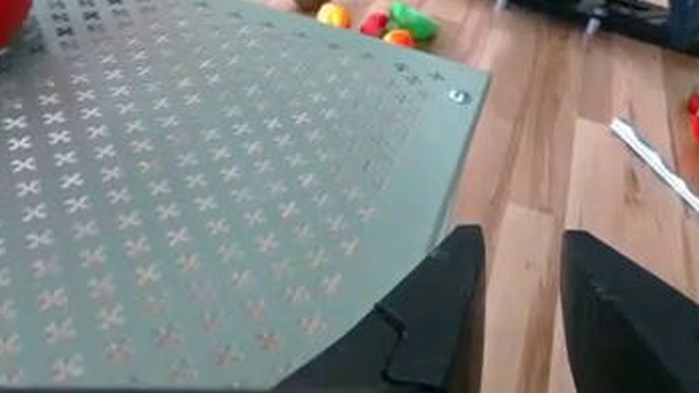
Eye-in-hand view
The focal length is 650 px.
Measured from the camera, the point at 542,194 is 47.2 centimetres away.
The z-distance from the camera to the point at 321,109 is 25.8 centimetres.
The distance from the camera to the point at 389,387 is 5.9 centimetres.
Going straight from the point at 502,339 to the point at 671,293 covers 30.9 centimetres.
The point at 321,109 and the point at 542,194 are 26.6 centimetres apart.
From where the picture was taken, the point at 456,146 is about 25.2 centimetres away.
Of the point at 460,25 and the point at 671,293, the lower depth value goes to the point at 671,293.
